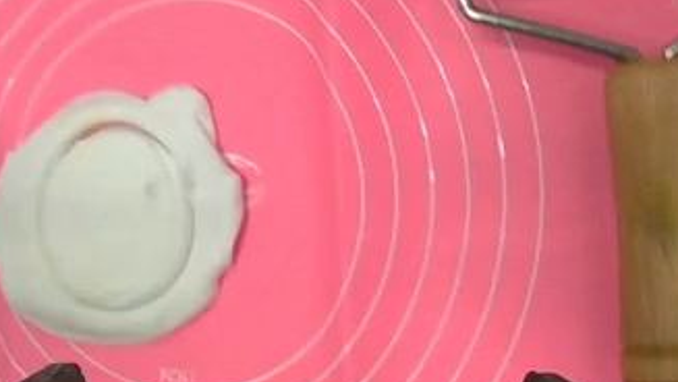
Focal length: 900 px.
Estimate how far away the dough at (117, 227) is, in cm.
33.4
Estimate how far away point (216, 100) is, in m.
0.33
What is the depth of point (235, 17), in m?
0.32
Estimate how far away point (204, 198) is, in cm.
32.4
